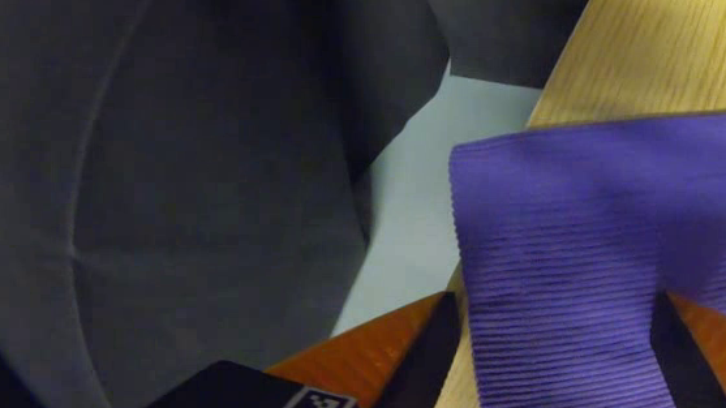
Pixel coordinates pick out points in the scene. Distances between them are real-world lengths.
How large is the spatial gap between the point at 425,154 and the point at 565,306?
2.552 ft

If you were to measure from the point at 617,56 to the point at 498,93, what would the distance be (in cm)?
77.1

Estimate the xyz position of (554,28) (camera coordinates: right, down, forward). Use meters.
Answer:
(0.307, -0.340, 0.590)

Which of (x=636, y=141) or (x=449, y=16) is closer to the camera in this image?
(x=636, y=141)

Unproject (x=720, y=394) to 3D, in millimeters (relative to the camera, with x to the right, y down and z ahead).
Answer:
(75, 59, 64)

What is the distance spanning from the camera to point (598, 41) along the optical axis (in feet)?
0.412

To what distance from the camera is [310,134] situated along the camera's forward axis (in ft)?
2.068

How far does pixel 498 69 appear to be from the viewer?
31.13 inches

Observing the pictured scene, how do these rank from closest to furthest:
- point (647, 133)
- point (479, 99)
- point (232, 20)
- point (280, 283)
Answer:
point (647, 133) < point (232, 20) < point (280, 283) < point (479, 99)

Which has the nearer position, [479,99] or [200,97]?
[200,97]

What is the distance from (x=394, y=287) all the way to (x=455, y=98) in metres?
0.484

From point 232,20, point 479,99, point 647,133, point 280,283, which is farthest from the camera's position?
point 479,99

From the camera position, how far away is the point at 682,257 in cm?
11.4

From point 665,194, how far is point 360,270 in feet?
2.660

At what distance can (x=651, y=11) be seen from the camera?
116 millimetres

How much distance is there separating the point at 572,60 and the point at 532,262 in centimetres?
8.6

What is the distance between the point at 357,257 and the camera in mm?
847

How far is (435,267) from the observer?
869 millimetres

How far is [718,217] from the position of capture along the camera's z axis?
0.108 meters

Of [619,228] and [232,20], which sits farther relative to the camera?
[232,20]

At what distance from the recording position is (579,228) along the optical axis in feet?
0.422

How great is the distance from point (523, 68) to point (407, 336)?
78.9 centimetres

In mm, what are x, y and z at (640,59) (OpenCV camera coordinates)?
(100, -61, 119)
